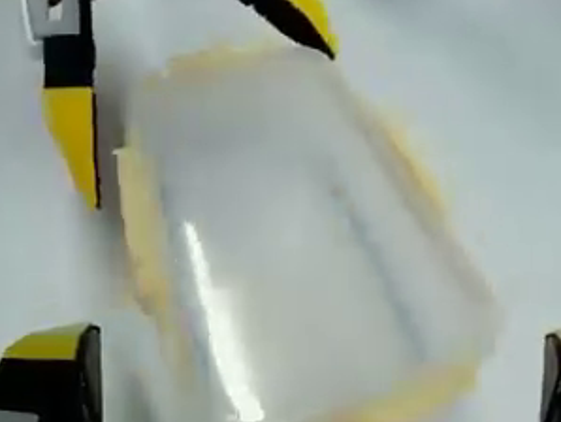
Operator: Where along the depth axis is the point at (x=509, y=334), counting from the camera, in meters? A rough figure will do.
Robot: about 0.19 m
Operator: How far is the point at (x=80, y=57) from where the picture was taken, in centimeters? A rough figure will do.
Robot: about 14 cm
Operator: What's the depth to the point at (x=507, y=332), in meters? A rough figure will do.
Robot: about 0.19 m
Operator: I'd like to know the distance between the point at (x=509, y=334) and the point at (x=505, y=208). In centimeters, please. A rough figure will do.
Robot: about 9 cm
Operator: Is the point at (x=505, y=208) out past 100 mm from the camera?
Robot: yep
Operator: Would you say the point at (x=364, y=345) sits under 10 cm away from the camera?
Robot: nope
